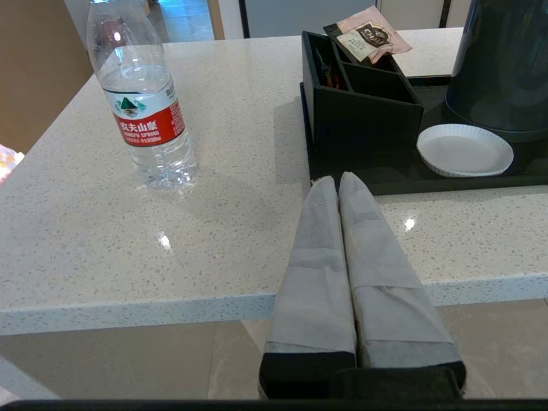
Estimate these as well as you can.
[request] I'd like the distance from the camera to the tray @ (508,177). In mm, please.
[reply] 366 mm
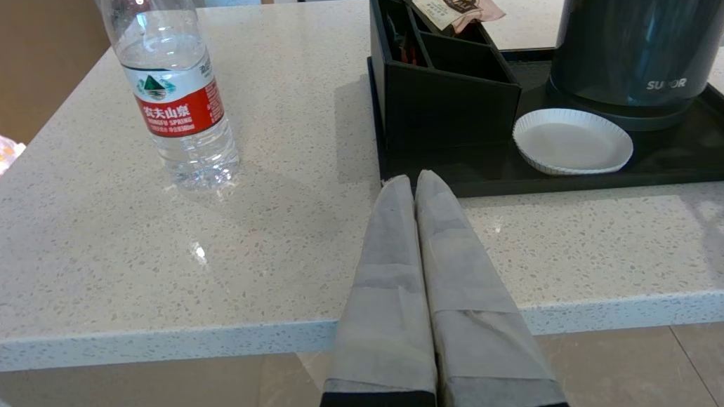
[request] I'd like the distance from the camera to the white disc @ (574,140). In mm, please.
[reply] 434 mm
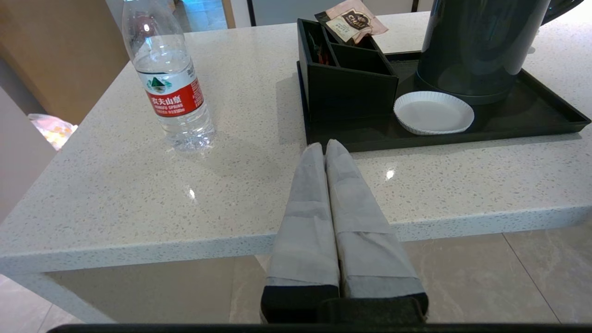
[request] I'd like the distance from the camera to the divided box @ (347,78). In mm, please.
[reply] 385 mm
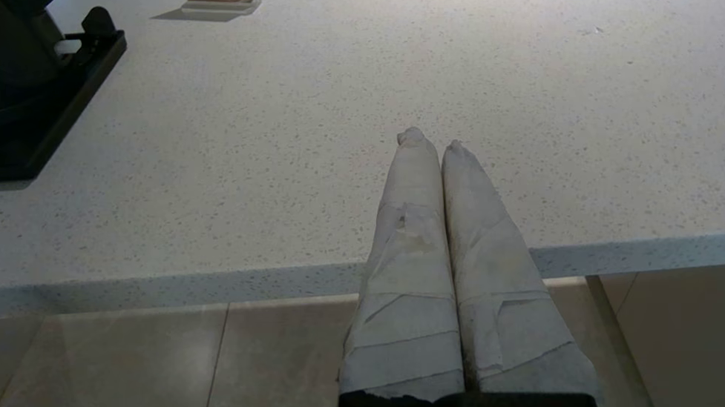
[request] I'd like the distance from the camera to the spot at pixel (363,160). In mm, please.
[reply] 396 mm
